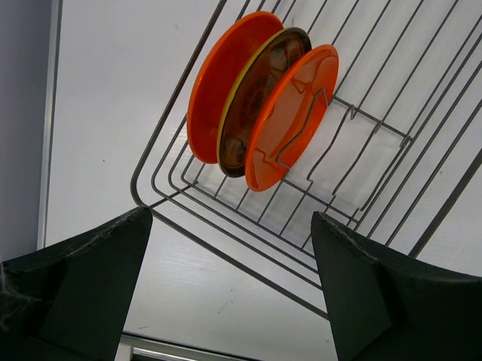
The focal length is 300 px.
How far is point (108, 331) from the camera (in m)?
0.106
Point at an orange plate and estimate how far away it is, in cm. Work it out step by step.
Location: (280, 125)
Endpoints: (251, 188), (329, 45)
Size in pixels = sqrt((329 - 251)**2 + (188 - 45)**2) = 163 px
Real size ~ 14.0 cm
Depth = focal length * real size / size in pixels = 300 * 14.0 / 163 = 25.8 cm
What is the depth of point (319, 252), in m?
0.132
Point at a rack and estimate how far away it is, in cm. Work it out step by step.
Location: (377, 157)
Endpoints: (191, 55), (461, 191)
Size in pixels = sqrt((461 - 191)**2 + (191 - 55)**2) = 302 px
Real size ~ 34.3 cm
Depth = focal length * real size / size in pixels = 300 * 34.3 / 302 = 34.1 cm
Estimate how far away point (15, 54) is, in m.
0.369
